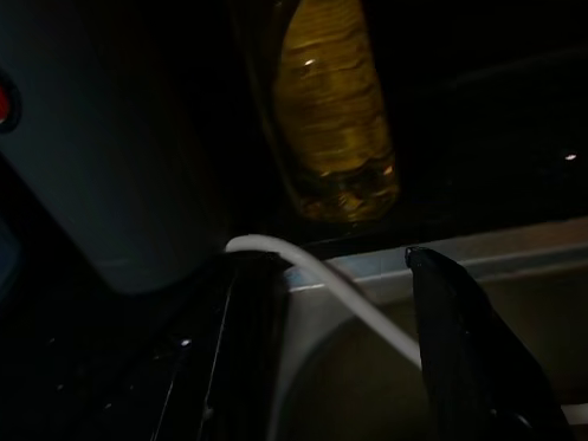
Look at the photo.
1. Estimate the camera's range to the oil bottle located at (x=330, y=105). Round it.
I'd estimate 30 cm.
2. What's the z-distance of the spot at (x=260, y=33) from the camera? Round it.
Around 28 cm.
3. Work out how far the spot at (x=191, y=326) is from the camera's viewpoint. Round it.
It's about 29 cm away.
